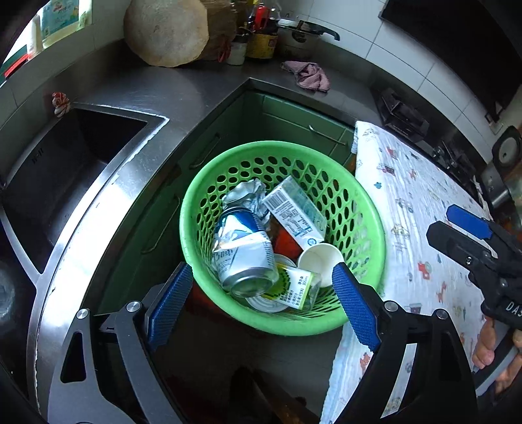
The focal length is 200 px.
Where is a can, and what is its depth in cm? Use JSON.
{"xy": [243, 262], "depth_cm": 21.0}
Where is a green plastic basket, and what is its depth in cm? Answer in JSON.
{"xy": [354, 230], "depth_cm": 29.8}
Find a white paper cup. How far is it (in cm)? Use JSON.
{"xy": [319, 259], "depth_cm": 29.4}
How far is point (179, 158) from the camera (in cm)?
31.9
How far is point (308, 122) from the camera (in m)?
0.555
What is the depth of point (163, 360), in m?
0.625
